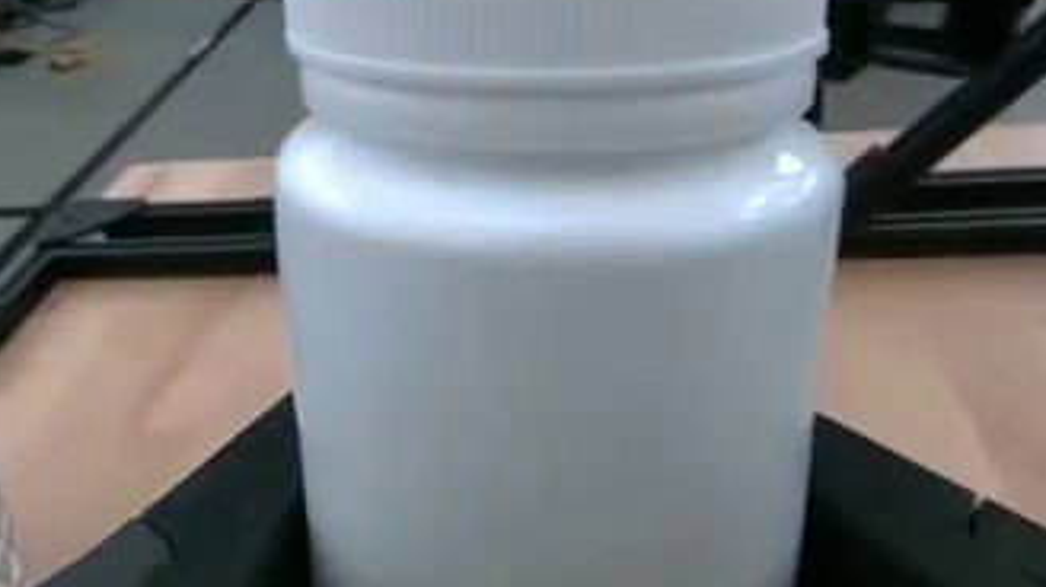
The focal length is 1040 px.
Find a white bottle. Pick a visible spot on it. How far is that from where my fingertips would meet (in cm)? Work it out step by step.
Where the fingertips would meet: at (512, 412), depth ≈ 11.0 cm
White bottle: at (559, 173), depth ≈ 6.0 cm
Forward = object depth − fingertip depth = 6.0 − 11.0 = -5.0 cm
Right of the fingertips ≈ -0.2 cm
Down from the fingertips ≈ -2.2 cm
Total distance = √(forward² + right² + down²) = √((-5.0)² + (-0.2)² + (-2.2)²) = 5.5 cm
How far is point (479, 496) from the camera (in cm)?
6.6
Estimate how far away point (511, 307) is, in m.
0.061
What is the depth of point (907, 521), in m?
0.071
